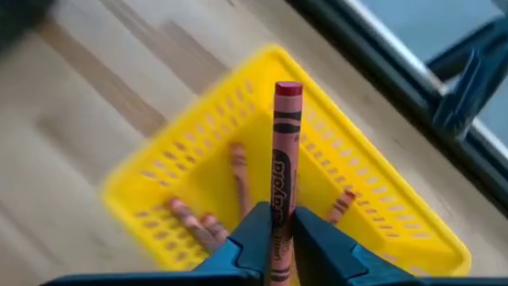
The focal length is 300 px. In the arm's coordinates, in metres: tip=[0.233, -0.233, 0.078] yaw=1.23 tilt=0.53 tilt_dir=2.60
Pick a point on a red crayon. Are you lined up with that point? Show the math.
Red crayon: at (282, 151)
Going straight down, the gripper lands at: (262, 215)
Gap right in the picture: about -0.007 m (measured parallel to the ground, though from here the point appears right of the landing spot)
Gap up in the picture: about 0.020 m
Picture right, in the arm's axes = (cos(yaw), sin(yaw)) = (cos(1.23), sin(1.23)) = (0.334, 0.942)
Picture up, in the arm's axes = (-sin(yaw), cos(yaw)) = (-0.942, 0.334)
Move = gap right * picture right + gap up * picture up = -0.007 * (0.334, 0.942) + 0.020 * (-0.942, 0.334) = (-0.021, 0.000) m
Goal = tip + move = (0.233, -0.233) + (-0.021, 0.000) = (0.212, -0.233) m
Length of the move = sqrt((-0.021)^2 + 0.000^2) = 0.021 m
Lined up (within 0.02 m)? 0.021 >= 0.02, so no
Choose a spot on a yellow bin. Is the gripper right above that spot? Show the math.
Yellow bin: at (356, 199)
Going straight down, the gripper lands at: (262, 215)
Gap right in the picture: about 0.060 m
Gap up in the picture: about 0.011 m
Picture right, in the arm's axes = (cos(yaw), sin(yaw)) = (cos(1.23), sin(1.23)) = (0.334, 0.942)
Picture up, in the arm's axes = (-sin(yaw), cos(yaw)) = (-0.942, 0.334)
Move = gap right * picture right + gap up * picture up = 0.060 * (0.334, 0.942) + 0.011 * (-0.942, 0.334) = (0.010, 0.060) m
Goal = tip + move = (0.233, -0.233) + (0.010, 0.060) = (0.243, -0.173) m
Length of the move = sqrt(0.010^2 + 0.060^2) = 0.061 m
Lined up (within 0.02 m)? 0.061 >= 0.02, so no
